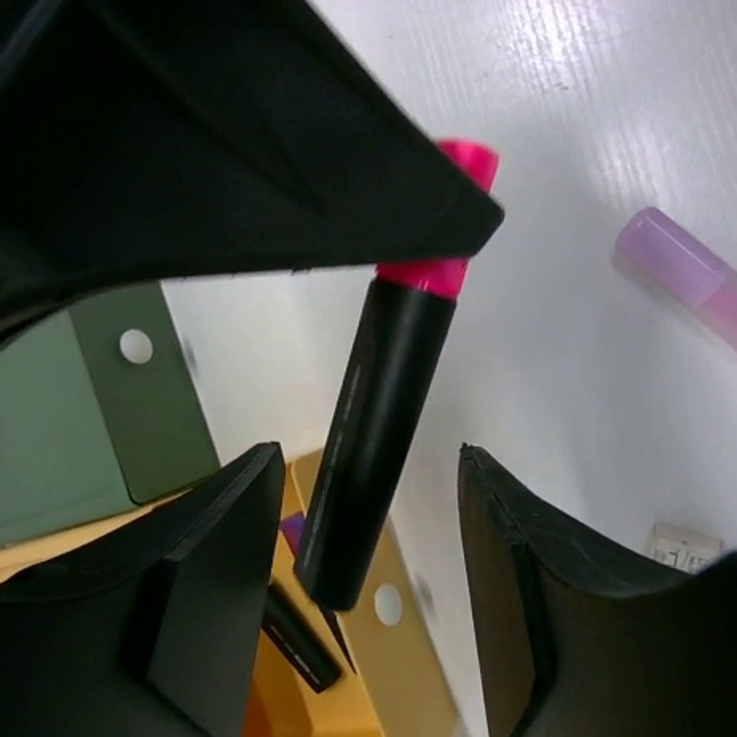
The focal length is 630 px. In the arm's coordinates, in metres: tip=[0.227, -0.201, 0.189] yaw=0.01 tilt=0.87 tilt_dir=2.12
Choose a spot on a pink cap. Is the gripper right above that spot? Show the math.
Pink cap: pixel (439, 278)
Going straight down, the gripper lands at: (365, 461)
Error right in the picture: about 0.021 m
Error up in the picture: about 0.043 m
Picture right, in the arm's axes = (cos(yaw), sin(yaw)) = (cos(0.01), sin(0.01)) = (1.000, 0.010)
Picture up, in the arm's axes = (-sin(yaw), cos(yaw)) = (-0.010, 1.000)
Move = error right * picture right + error up * picture up = 0.021 * (1.000, 0.010) + 0.043 * (-0.010, 1.000) = (0.021, 0.043) m
Goal = tip + move = (0.227, -0.201) + (0.021, 0.043) = (0.248, -0.158) m
Length of the move = sqrt(0.021^2 + 0.043^2) = 0.048 m
Lined up (within 0.02 m)? 0.048 >= 0.02, so no
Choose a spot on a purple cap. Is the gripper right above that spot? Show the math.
Purple cap: pixel (654, 243)
Going straight down, the gripper lands at: (365, 461)
Error right in the picture: about 0.036 m
Error up in the picture: about 0.059 m
Picture right, in the arm's axes = (cos(yaw), sin(yaw)) = (cos(0.01), sin(0.01)) = (1.000, 0.010)
Picture up, in the arm's axes = (-sin(yaw), cos(yaw)) = (-0.010, 1.000)
Move = error right * picture right + error up * picture up = 0.036 * (1.000, 0.010) + 0.059 * (-0.010, 1.000) = (0.035, 0.059) m
Goal = tip + move = (0.227, -0.201) + (0.035, 0.059) = (0.262, -0.142) m
Length of the move = sqrt(0.035^2 + 0.059^2) = 0.069 m
Lined up (within 0.02 m)? 0.069 >= 0.02, so no
